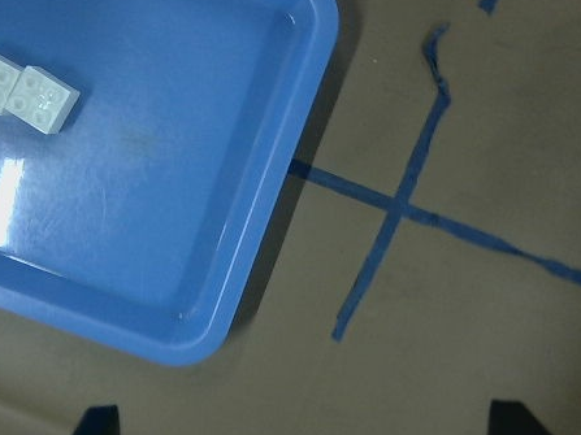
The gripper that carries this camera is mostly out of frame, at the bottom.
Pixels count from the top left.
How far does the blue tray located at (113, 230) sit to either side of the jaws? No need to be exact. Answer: My estimate is 11 centimetres to the left.
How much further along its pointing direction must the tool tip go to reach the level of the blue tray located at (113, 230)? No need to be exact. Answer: 26 centimetres ahead.
